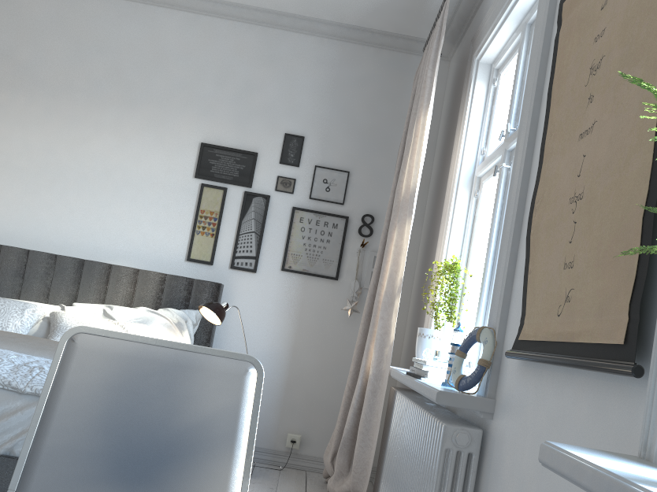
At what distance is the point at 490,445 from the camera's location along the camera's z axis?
2.12m

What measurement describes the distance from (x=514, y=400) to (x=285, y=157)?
286cm

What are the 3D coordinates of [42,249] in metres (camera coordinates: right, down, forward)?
(-1.79, 0.03, 4.41)

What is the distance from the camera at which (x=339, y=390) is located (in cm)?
436

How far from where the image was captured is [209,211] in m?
4.46

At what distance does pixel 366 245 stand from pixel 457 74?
118 cm

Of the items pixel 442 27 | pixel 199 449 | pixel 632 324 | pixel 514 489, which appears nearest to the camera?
pixel 632 324

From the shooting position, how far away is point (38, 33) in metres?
4.57

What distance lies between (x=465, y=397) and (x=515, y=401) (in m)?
0.22

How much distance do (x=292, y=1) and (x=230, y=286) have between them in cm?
180

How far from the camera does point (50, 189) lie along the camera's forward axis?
175 inches

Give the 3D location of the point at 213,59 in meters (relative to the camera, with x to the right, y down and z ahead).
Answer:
(-0.74, -1.20, 4.59)

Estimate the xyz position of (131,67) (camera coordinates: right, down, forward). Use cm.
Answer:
(-126, -114, 456)

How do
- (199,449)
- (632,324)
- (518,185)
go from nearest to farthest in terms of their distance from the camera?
(632,324) → (199,449) → (518,185)

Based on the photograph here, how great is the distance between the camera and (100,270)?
424 cm

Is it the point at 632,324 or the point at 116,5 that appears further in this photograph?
the point at 116,5

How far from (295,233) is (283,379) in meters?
0.93

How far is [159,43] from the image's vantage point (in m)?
4.59

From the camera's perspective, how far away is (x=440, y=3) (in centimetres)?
404

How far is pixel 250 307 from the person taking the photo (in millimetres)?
4408

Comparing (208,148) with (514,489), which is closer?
(514,489)

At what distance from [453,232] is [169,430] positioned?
2341mm
